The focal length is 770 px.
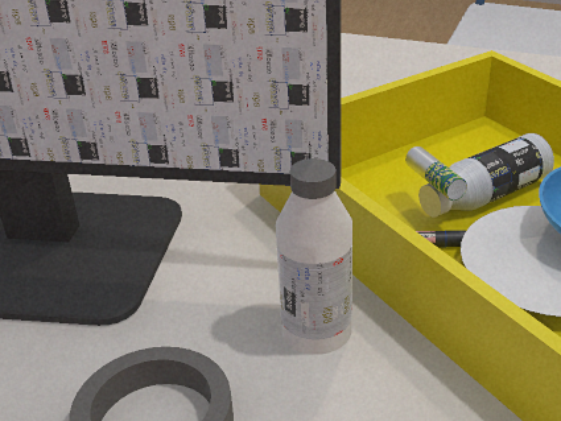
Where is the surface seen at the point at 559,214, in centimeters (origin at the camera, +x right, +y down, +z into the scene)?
(24.0, 0.3, 64.6)

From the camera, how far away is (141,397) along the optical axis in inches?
21.16

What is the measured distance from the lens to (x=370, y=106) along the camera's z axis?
75.2 cm

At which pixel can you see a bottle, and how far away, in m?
(494, 174), 0.679 m

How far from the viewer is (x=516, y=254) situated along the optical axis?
637 millimetres

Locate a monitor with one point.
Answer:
(48, 67)

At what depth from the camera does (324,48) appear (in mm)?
527

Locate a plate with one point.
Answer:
(549, 265)

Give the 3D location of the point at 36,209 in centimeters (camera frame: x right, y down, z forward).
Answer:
(-20.2, -0.1, 66.2)

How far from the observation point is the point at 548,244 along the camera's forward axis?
0.645 meters

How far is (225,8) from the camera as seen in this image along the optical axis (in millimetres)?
523

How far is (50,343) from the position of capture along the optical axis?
0.588 meters

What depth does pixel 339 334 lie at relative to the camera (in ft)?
1.833
